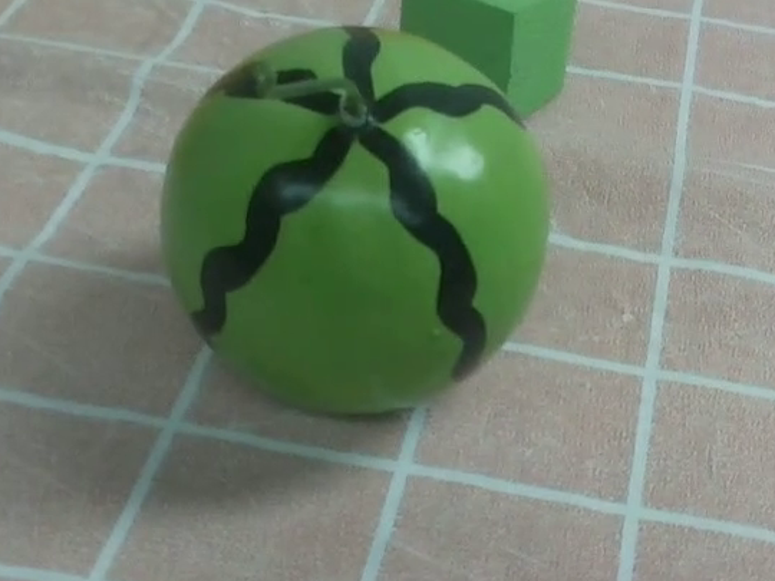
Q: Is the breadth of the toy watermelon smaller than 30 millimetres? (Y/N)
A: N
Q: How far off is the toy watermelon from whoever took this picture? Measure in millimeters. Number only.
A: 225
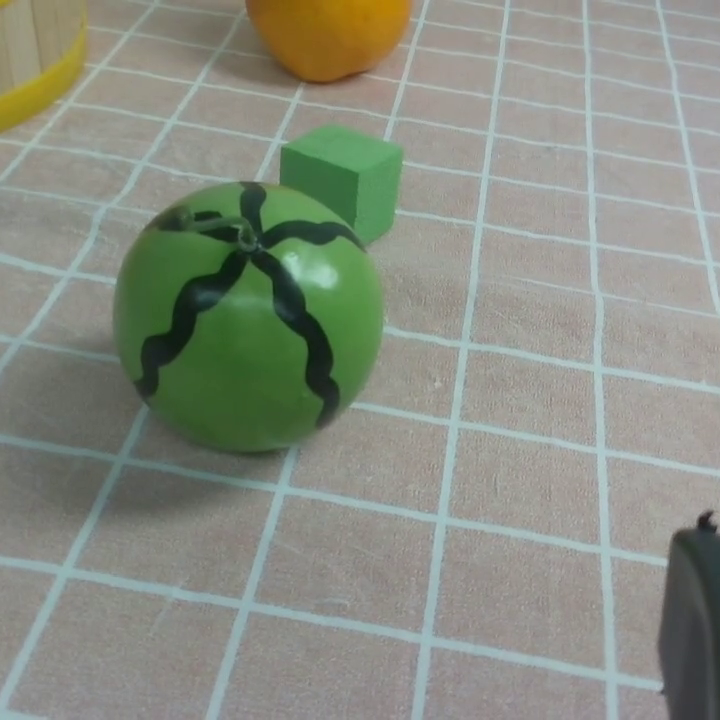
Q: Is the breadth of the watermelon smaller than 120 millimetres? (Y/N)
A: Y
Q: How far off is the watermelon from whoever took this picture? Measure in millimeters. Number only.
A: 225
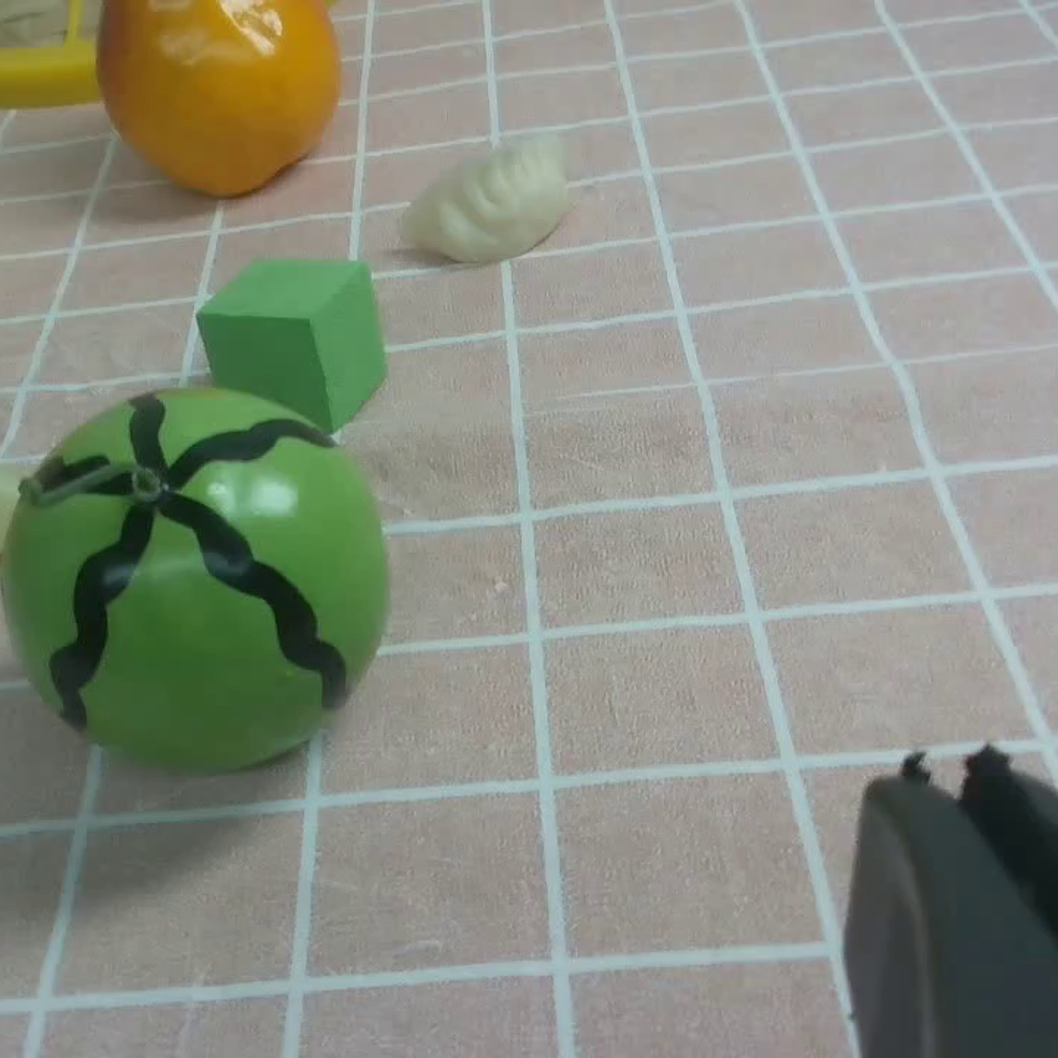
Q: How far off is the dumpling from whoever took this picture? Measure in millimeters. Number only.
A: 401
